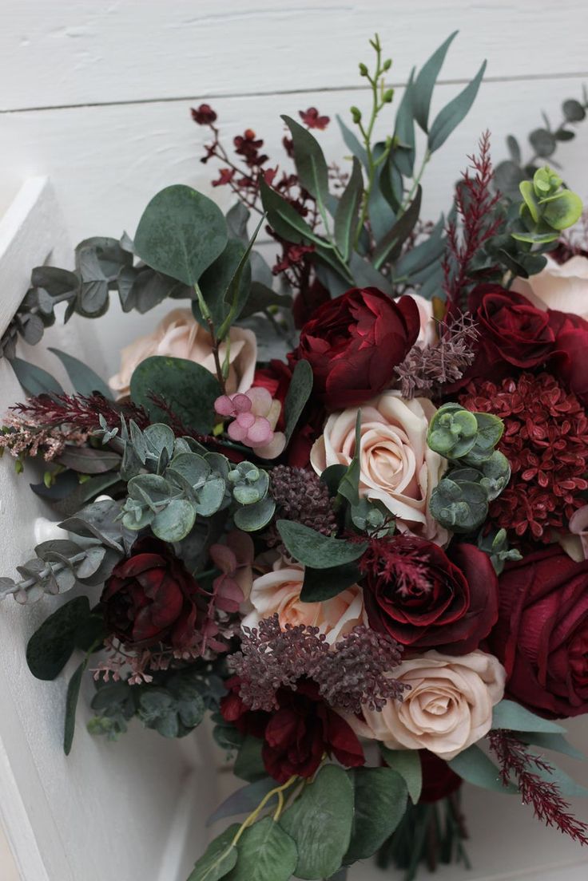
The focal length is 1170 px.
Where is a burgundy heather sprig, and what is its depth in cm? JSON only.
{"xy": [471, 223], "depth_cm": 63.7}
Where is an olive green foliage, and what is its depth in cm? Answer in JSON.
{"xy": [466, 466], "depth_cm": 59.8}
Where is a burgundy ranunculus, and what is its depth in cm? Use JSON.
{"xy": [295, 731], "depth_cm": 62.4}
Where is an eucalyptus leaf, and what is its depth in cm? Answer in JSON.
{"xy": [180, 234], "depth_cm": 63.6}
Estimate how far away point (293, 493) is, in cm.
59.4
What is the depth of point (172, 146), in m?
0.735
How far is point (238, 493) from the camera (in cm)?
58.2
